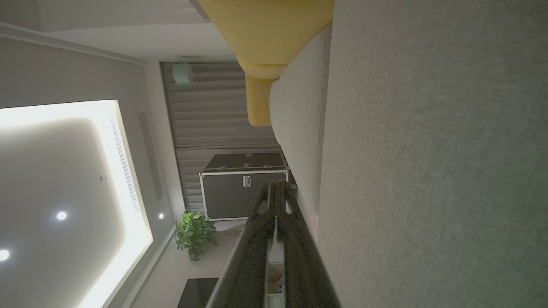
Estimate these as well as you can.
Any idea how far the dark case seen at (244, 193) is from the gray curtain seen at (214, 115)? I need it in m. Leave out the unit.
1.56

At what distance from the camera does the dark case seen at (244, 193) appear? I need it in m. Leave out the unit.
2.86

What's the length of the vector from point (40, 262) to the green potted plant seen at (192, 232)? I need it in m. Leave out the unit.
1.86

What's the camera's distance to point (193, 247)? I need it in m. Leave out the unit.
3.33

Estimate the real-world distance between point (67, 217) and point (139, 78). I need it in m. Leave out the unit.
2.23

